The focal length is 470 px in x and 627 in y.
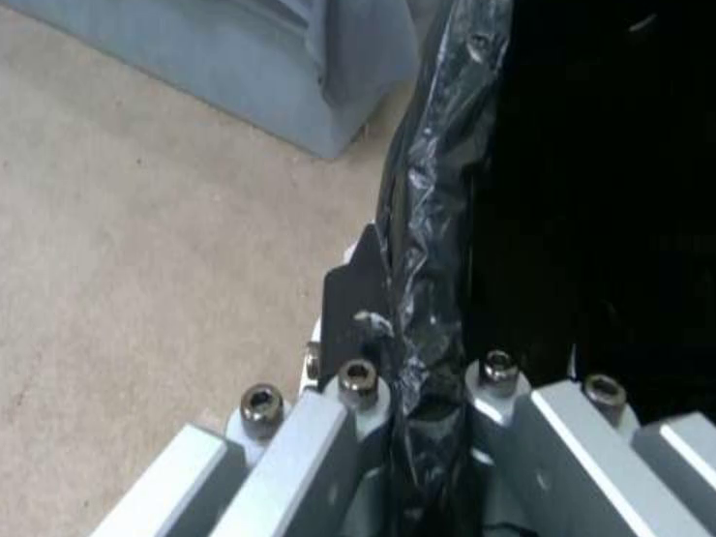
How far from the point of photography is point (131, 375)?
1.770 feet

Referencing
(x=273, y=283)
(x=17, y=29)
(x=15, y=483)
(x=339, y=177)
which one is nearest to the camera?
(x=15, y=483)

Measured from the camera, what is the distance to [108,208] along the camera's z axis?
67.9cm

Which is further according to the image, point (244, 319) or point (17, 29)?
point (17, 29)

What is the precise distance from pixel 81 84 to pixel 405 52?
626 millimetres

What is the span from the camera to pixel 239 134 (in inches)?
29.87

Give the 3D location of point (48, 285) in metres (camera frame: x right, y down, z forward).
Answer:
(-0.411, 0.018, 0.608)

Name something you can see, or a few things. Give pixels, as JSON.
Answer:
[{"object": "black liner", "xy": [426, 229]}]

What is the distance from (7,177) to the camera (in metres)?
0.719

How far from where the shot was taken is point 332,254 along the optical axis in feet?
2.057

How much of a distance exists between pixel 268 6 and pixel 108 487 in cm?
45.3

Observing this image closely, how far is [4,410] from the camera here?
51.5 centimetres

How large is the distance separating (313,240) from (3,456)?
40.0 cm

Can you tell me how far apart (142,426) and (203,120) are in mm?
420

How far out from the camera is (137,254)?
24.96 inches

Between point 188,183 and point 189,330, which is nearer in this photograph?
point 189,330

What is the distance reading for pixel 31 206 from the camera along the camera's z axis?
0.683 metres

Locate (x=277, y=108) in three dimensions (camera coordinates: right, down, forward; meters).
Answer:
(-0.121, -0.179, 0.705)
